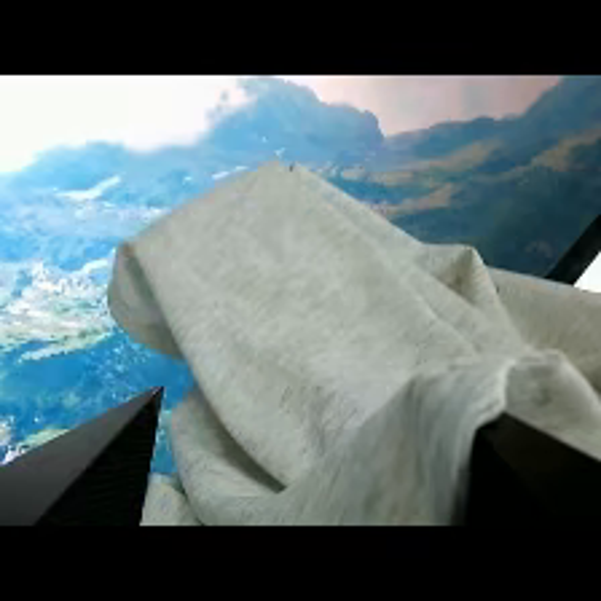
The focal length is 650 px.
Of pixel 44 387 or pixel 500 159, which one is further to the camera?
pixel 500 159

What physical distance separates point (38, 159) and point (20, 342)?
13.4cm

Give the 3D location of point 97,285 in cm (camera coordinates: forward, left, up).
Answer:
(47.8, 13.5, 1.9)

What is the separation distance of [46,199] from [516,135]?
1.556 ft

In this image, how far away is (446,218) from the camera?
62.1cm

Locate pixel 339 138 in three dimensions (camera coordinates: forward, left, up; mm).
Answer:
(581, -53, 156)

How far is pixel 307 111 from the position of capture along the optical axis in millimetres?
568

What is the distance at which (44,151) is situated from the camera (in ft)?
1.547

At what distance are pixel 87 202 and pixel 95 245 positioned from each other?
0.033 meters

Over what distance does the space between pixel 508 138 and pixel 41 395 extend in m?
0.515

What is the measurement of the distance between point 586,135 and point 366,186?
30.4 cm

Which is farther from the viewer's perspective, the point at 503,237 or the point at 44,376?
the point at 503,237

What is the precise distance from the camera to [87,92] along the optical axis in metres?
0.487

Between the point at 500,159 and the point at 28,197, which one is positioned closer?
the point at 28,197

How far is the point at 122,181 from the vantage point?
494 millimetres

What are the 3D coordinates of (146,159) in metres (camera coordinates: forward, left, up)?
(0.503, 0.105, 0.118)

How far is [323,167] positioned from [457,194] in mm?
148

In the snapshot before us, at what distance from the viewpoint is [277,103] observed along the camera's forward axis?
0.558m

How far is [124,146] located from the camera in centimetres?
49.7

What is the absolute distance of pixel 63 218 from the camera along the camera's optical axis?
18.64 inches

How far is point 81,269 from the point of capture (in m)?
0.475
